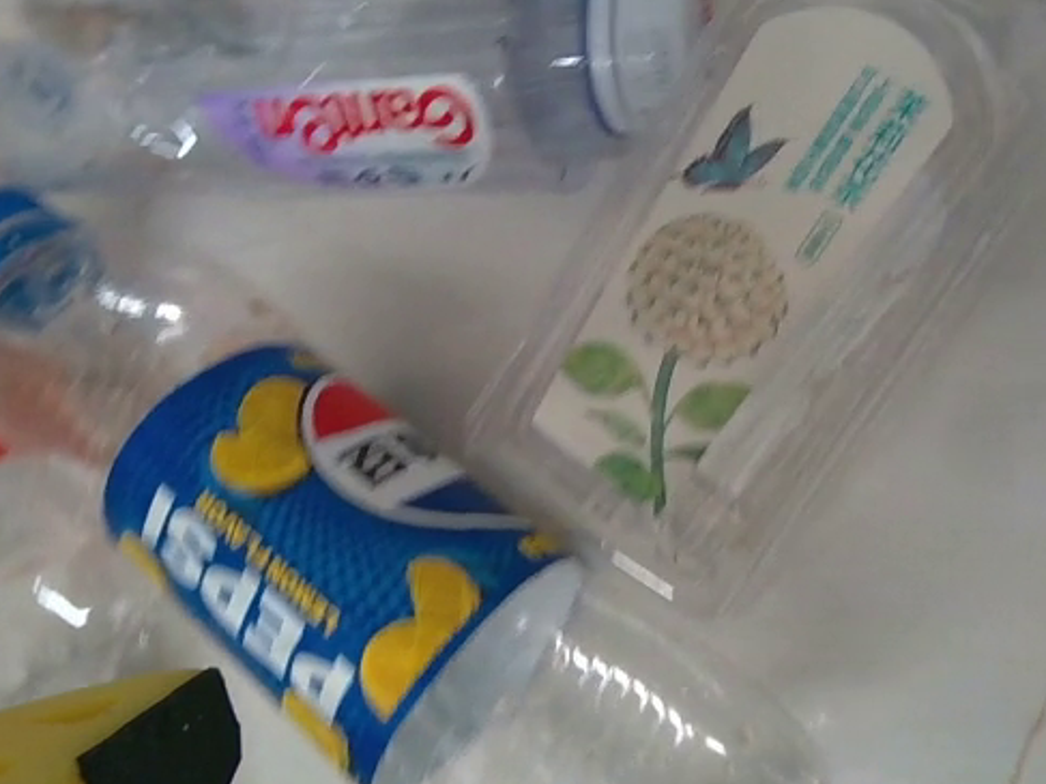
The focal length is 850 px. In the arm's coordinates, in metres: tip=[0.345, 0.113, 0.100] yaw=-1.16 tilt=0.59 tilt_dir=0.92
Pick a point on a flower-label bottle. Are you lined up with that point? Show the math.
Flower-label bottle: pixel (767, 306)
Going straight down, the gripper lands at: (773, 591)
Gap right in the image ≈ 0.009 m
Gap up in the image ≈ 0.050 m
Image right, in the arm's axes = (cos(yaw), sin(yaw)) = (cos(-1.16), sin(-1.16)) = (0.399, -0.917)
Image up, in the arm's axes = (-sin(yaw), cos(yaw)) = (0.917, 0.399)
Move = gap right * image right + gap up * image up = 0.009 * (0.399, -0.917) + 0.050 * (0.917, 0.399) = (0.049, 0.012) m
Goal = tip + move = (0.345, 0.113) + (0.049, 0.012) = (0.394, 0.125) m
Distance to move = sqrt(0.049^2 + 0.012^2) = 0.050 m
Lined up (within 0.02 m)? 0.050 >= 0.02, so no
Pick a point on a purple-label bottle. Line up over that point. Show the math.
Purple-label bottle: pixel (338, 112)
Going straight down, the gripper lands at: (773, 591)
Gap right in the image ≈ -0.074 m
Gap up in the image ≈ 0.092 m
Image right, in the arm's axes = (cos(yaw), sin(yaw)) = (cos(-1.16), sin(-1.16)) = (0.399, -0.917)
Image up, in the arm's axes = (-sin(yaw), cos(yaw)) = (0.917, 0.399)
Move = gap right * image right + gap up * image up = -0.074 * (0.399, -0.917) + 0.092 * (0.917, 0.399) = (0.055, 0.105) m
Goal = tip + move = (0.345, 0.113) + (0.055, 0.105) = (0.400, 0.218) m
Distance to move = sqrt(0.055^2 + 0.105^2) = 0.119 m
Lined up before moving (within 0.02 m)? 0.119 >= 0.02, so no
